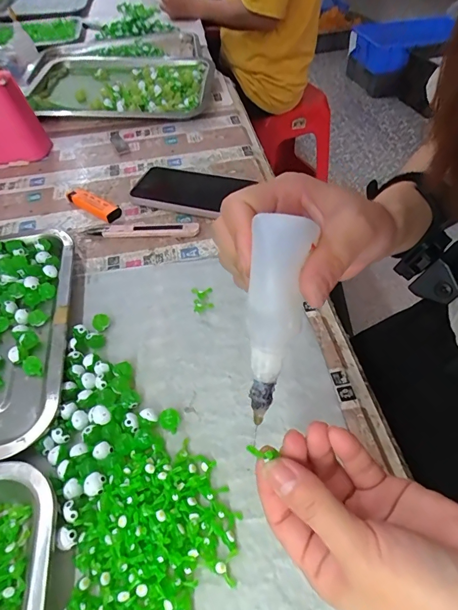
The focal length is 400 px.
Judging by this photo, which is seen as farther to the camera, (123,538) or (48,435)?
(48,435)

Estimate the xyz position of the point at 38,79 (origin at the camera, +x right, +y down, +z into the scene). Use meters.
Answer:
(-0.351, -0.416, 0.727)

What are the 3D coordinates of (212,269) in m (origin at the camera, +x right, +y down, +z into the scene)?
(-0.018, -0.038, 0.419)

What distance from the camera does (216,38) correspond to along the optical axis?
1182mm

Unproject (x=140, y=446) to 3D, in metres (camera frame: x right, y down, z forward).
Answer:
(-0.066, 0.105, 0.295)

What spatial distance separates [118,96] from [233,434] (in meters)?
0.610

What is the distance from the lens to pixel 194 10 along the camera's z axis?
1.090 metres

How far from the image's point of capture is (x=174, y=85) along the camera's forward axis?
67.0 cm

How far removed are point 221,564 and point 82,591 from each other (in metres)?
0.086

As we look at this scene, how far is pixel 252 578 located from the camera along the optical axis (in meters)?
0.243

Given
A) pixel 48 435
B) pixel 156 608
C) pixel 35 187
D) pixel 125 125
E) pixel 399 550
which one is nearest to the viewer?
pixel 399 550

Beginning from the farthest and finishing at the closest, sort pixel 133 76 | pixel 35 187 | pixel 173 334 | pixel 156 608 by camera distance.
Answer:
pixel 133 76 > pixel 35 187 > pixel 173 334 > pixel 156 608

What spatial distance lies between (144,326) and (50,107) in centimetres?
48.8

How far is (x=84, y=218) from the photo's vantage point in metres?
0.494

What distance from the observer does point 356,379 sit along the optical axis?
0.333 metres

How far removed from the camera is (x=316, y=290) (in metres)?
0.170

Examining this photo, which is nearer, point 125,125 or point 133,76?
point 125,125

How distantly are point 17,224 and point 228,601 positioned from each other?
46.1 centimetres

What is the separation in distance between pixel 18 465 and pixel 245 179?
414mm

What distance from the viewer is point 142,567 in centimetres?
24.1

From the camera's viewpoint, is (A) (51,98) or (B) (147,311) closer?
(B) (147,311)

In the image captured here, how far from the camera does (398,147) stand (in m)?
2.152

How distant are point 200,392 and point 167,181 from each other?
30.9 cm
